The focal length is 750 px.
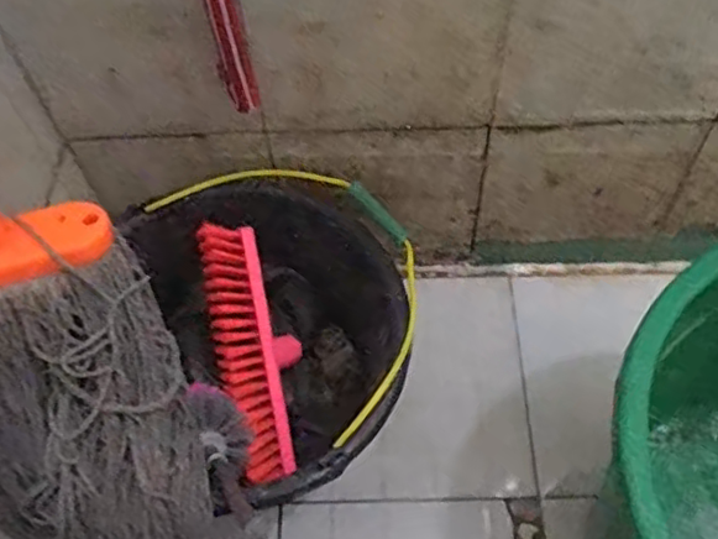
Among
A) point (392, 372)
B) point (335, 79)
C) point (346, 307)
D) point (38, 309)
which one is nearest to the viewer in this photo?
point (38, 309)

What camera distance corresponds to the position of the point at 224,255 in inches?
25.58

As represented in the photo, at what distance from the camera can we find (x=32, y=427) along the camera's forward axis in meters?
0.476

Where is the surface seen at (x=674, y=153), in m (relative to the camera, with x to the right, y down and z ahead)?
(0.301, -0.110, 0.707)

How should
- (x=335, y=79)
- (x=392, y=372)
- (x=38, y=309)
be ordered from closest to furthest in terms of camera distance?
(x=38, y=309) → (x=392, y=372) → (x=335, y=79)

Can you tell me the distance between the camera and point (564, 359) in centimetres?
81.2

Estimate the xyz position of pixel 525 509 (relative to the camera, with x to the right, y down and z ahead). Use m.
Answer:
(0.163, 0.235, 0.728)

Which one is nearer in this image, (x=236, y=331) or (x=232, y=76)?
(x=232, y=76)

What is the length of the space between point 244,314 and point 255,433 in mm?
103

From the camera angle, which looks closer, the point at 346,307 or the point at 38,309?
the point at 38,309

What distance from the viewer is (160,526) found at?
51.8 centimetres

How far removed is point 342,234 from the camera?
2.416 feet

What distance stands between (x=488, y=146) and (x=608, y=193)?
147 millimetres

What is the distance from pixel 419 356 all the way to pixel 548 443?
15.6 cm

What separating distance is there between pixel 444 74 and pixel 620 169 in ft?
0.725

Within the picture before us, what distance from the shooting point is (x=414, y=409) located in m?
0.753

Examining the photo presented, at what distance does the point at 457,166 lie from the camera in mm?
725

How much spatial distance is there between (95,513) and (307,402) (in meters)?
0.245

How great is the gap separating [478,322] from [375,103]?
286 mm

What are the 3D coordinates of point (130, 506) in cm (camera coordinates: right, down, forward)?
(-15.5, 16.0, 51.3)

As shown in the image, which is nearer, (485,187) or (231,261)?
(231,261)

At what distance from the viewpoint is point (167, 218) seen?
0.671 metres

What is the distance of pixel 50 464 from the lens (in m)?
0.490
